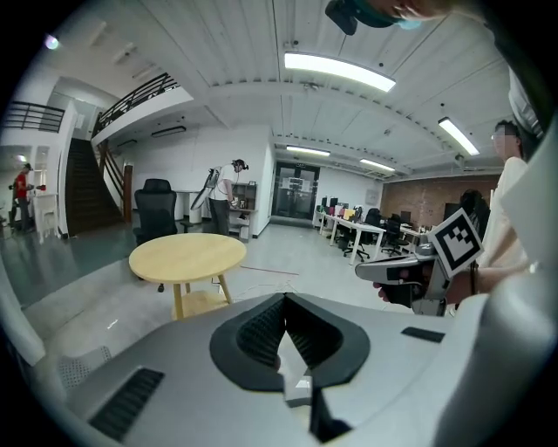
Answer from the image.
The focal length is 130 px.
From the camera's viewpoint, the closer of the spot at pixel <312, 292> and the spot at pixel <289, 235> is the spot at pixel <312, 292>.
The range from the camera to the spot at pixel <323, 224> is four hundred sixty-two centimetres.
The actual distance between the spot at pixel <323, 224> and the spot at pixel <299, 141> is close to two hundred eighty-five centimetres.
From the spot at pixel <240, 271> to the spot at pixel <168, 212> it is one hundred nineteen centimetres.
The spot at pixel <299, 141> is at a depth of three hundred twenty-nine centimetres.
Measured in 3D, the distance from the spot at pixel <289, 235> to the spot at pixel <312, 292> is two hundred forty-five centimetres.
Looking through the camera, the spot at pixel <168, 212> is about one hundred thirty-two centimetres away.
